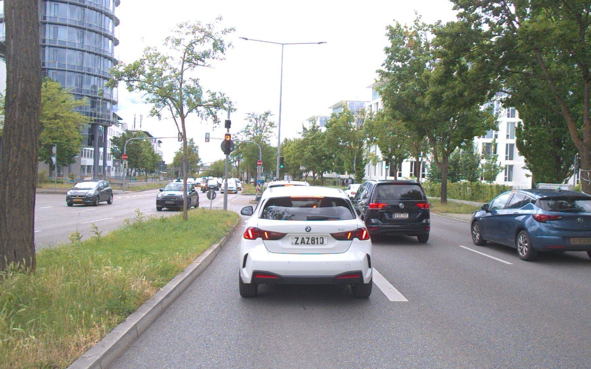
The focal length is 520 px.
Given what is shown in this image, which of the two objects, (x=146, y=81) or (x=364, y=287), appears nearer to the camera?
(x=364, y=287)

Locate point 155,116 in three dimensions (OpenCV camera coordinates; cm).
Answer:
(-455, -211, 1703)

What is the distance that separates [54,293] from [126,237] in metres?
6.25

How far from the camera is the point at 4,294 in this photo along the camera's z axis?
5215 mm

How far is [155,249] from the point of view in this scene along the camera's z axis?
9.96m

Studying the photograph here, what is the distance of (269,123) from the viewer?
255 feet

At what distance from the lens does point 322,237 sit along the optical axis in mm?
6548

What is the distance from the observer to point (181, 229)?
13733 mm

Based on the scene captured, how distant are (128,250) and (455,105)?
14.4 meters

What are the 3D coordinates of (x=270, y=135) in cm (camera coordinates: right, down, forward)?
(-379, -705, 7929)

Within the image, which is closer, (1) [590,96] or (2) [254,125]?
(1) [590,96]

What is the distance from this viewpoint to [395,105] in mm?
32336

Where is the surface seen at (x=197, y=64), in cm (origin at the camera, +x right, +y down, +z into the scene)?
(-305, -358, 1631)

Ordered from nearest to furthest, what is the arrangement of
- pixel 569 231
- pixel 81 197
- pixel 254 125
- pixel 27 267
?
1. pixel 27 267
2. pixel 569 231
3. pixel 81 197
4. pixel 254 125

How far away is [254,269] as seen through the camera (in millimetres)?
6472

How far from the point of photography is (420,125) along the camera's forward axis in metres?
32.2

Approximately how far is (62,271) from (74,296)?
116 cm

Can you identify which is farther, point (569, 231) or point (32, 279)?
point (569, 231)

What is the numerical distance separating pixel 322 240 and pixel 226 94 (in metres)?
10.3

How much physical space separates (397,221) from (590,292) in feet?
18.2

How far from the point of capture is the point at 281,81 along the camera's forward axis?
1525 inches

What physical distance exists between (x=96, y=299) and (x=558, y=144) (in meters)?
32.8

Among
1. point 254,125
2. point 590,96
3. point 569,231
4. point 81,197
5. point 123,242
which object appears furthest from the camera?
point 254,125
